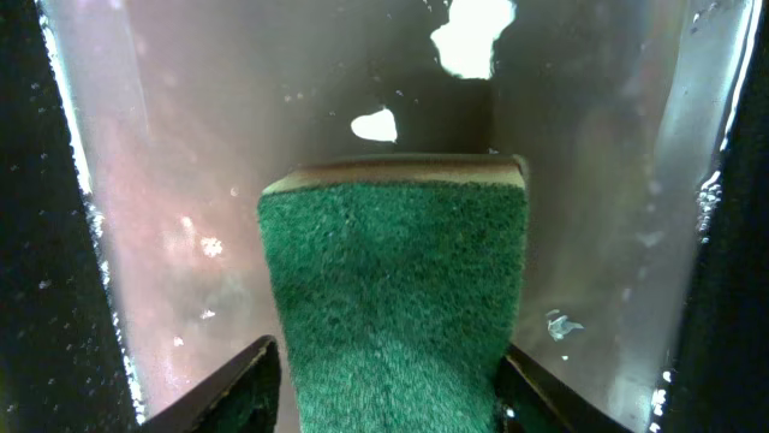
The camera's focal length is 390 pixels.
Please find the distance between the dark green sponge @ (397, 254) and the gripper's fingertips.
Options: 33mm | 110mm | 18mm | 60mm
33mm
